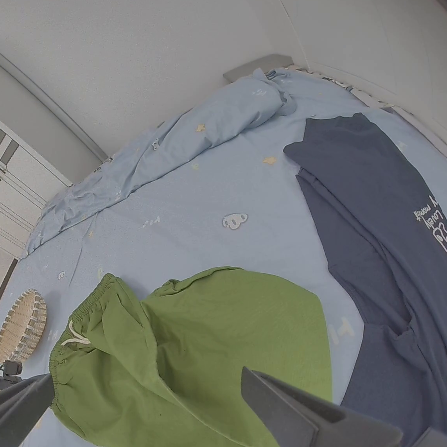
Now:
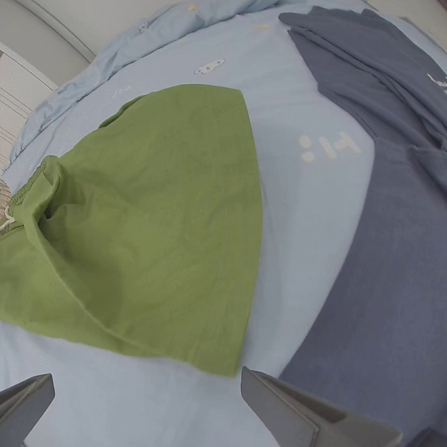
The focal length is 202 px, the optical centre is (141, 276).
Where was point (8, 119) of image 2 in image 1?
[23, 206]
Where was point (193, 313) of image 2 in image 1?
out of view
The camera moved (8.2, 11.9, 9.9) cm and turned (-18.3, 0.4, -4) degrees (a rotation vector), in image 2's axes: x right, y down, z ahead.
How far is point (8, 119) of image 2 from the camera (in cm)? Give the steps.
In image 1: (23, 206)
Lens distortion: too large to triangulate
Depth: about 118.3 cm
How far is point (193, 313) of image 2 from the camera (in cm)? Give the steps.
In image 1: out of view, so can't triangulate
Depth: about 12.3 cm
